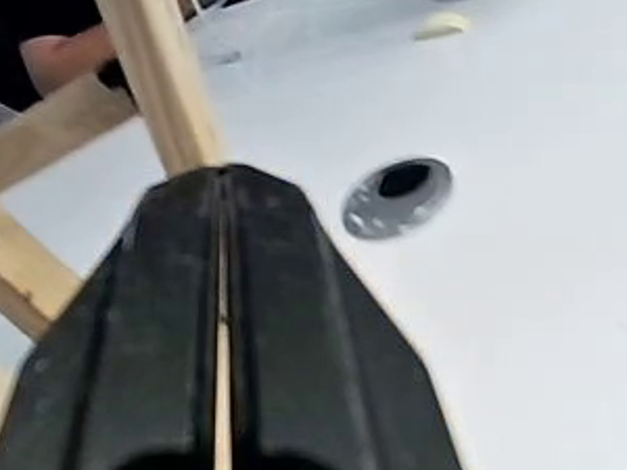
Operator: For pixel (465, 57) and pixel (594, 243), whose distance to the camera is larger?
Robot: pixel (465, 57)
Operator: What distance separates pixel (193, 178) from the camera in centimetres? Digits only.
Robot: 8.7
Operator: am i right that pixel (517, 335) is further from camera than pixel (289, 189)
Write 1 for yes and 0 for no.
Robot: 1
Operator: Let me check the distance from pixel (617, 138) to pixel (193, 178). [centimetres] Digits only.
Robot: 25.0
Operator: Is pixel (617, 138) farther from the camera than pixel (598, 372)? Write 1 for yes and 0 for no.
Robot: 1
